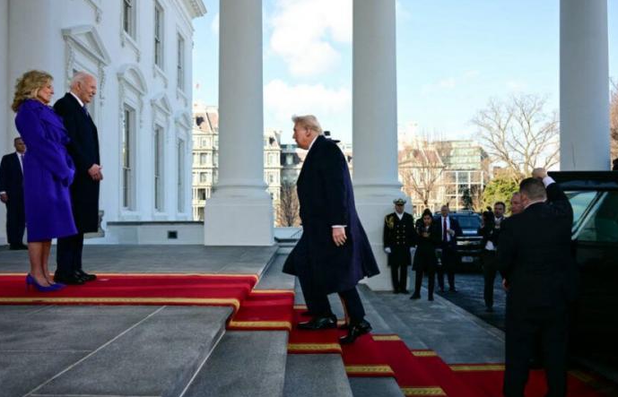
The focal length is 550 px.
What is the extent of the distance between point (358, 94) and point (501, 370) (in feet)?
23.0

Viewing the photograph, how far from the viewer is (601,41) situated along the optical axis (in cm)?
981

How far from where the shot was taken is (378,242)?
11.3m

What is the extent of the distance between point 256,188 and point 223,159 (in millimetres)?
938

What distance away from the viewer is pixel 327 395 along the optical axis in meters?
3.08

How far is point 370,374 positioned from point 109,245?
8844mm

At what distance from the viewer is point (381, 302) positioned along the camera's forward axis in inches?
388

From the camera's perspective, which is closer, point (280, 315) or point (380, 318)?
point (280, 315)

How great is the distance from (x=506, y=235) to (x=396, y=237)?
6581 mm

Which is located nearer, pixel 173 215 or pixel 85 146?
pixel 85 146

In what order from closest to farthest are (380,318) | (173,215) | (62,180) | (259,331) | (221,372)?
(221,372) → (259,331) → (62,180) → (380,318) → (173,215)

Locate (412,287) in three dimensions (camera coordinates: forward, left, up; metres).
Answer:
(12.22, -2.30, -1.98)

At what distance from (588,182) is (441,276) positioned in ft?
26.5

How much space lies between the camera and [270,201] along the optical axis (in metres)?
10.8

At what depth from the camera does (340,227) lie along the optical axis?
424 cm

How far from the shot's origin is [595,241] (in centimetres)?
521

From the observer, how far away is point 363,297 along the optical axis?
855 cm

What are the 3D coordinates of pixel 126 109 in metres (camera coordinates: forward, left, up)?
(17.26, 5.74, 2.78)

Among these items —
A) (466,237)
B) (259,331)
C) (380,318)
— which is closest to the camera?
(259,331)

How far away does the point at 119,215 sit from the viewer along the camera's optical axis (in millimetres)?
15786

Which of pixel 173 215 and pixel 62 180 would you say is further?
pixel 173 215

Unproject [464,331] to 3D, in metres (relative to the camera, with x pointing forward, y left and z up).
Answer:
(8.21, -2.32, -1.99)

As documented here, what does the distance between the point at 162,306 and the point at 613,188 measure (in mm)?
4305
